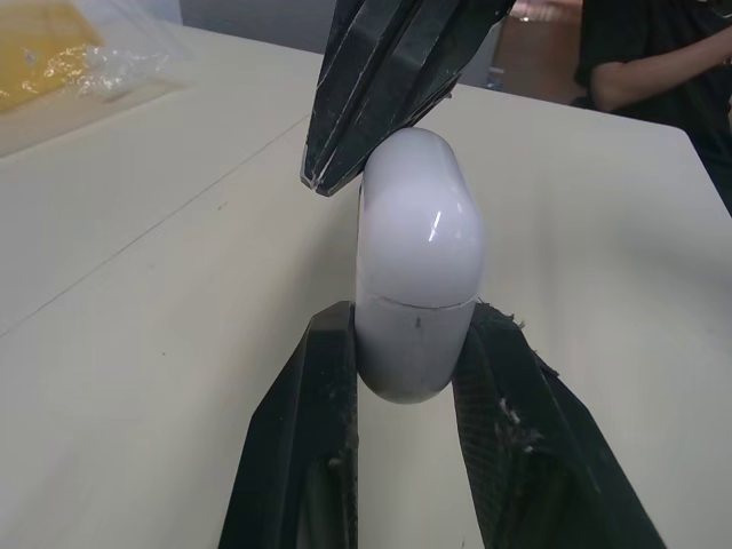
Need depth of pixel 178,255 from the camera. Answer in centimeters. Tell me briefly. Looking through the camera, pixel 178,255 is about 27.0cm away.
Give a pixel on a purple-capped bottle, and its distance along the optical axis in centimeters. I can't answer that: there isn't a purple-capped bottle in the photo.
